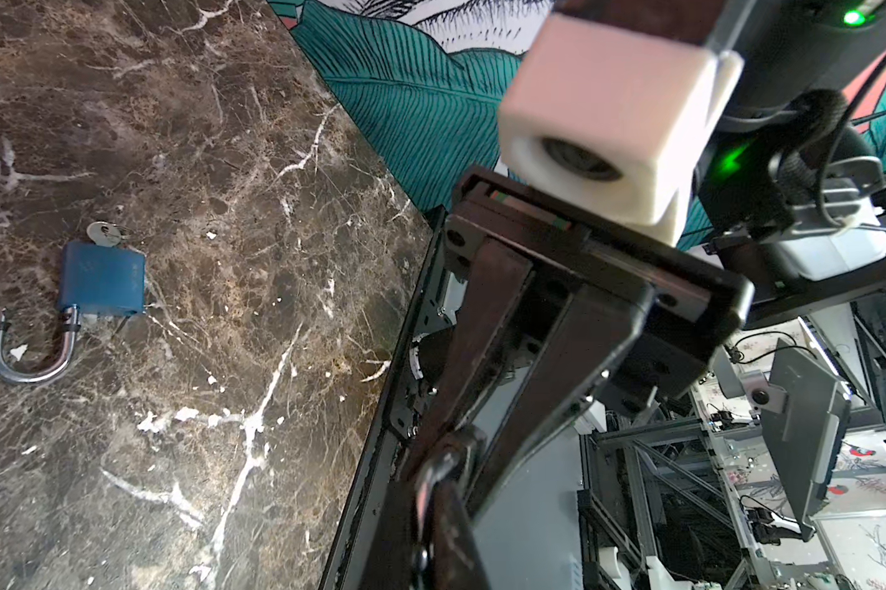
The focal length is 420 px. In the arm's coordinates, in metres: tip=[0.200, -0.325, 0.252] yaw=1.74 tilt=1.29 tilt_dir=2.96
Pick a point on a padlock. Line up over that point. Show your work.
Padlock: pixel (101, 285)
Spot straight below the gripper: (57, 572)
Offset right in the picture: about -0.042 m (as if seen from straight overhead; perspective puts the point's pixel right of the landing spot)
Offset up in the picture: about 0.138 m
Picture right, in the arm's axes = (cos(yaw), sin(yaw)) = (cos(1.74), sin(1.74)) = (-0.168, 0.986)
Picture up, in the arm's axes = (-sin(yaw), cos(yaw)) = (-0.986, -0.168)
Move = offset right * picture right + offset up * picture up = -0.042 * (-0.168, 0.986) + 0.138 * (-0.986, -0.168) = (-0.129, -0.065) m
New position = tip + move = (0.200, -0.325) + (-0.129, -0.065) = (0.071, -0.390) m
Length of the move = sqrt((-0.129)^2 + (-0.065)^2) = 0.144 m
Lined up already (within 0.02 m)? 0.144 >= 0.02, so no
